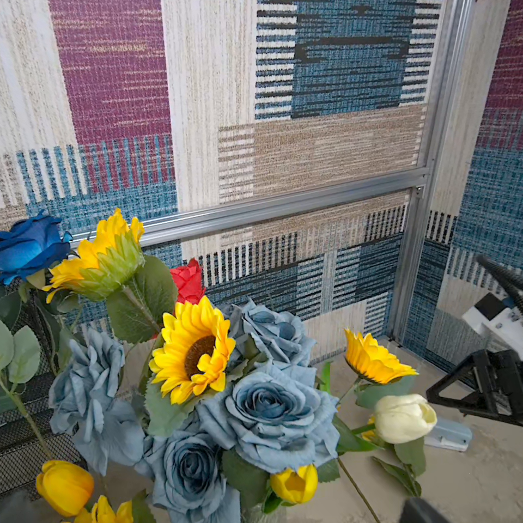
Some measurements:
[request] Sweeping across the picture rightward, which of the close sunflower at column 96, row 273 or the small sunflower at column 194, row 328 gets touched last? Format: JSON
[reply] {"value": "the small sunflower"}
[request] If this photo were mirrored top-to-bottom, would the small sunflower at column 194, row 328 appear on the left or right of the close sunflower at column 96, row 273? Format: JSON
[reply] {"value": "right"}
